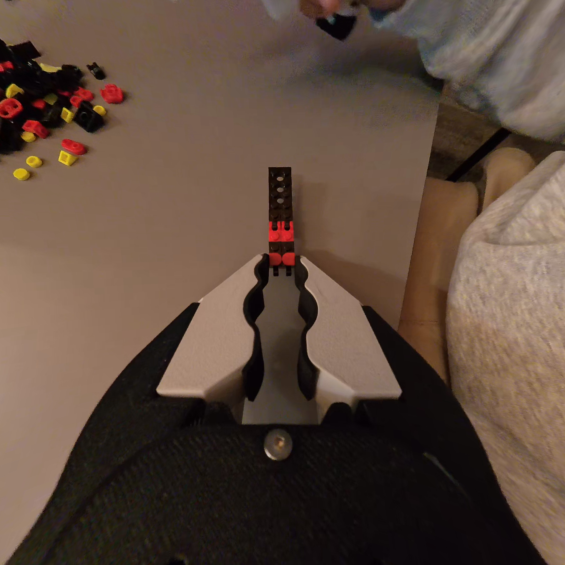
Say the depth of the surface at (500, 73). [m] 0.195
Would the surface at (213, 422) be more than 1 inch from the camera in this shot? yes
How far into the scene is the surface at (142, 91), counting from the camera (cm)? 20.0
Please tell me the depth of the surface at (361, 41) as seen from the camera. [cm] 25.2
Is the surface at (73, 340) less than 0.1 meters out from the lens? no
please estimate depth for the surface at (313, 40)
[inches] 9.6
